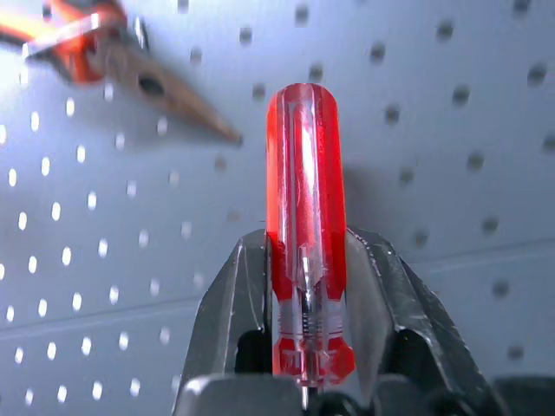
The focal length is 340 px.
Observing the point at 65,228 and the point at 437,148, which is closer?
the point at 437,148

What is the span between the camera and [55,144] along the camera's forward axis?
16.7 cm

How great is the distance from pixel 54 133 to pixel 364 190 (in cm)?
15.1

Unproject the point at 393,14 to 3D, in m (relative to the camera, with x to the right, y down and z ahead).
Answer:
(0.046, -0.079, 0.136)

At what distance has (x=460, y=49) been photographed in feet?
0.431

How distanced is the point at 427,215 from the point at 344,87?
61 mm

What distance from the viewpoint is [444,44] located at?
0.435 feet

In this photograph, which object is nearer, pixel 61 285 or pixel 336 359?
pixel 336 359

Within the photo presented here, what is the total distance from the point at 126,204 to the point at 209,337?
0.115 m

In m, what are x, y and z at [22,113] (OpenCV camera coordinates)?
(-0.130, -0.049, 0.171)

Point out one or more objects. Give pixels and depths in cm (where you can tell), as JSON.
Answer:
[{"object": "screwdriver", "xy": [304, 174], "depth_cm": 9.6}, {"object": "orange-handled pliers", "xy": [131, 69]}]

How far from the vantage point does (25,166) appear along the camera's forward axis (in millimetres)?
171

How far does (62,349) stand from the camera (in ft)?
0.551

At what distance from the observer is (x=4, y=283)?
0.573 ft

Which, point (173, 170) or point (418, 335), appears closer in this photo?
point (418, 335)

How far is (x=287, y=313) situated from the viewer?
0.089 meters

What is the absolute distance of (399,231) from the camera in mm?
135

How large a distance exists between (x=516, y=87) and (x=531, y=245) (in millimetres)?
60
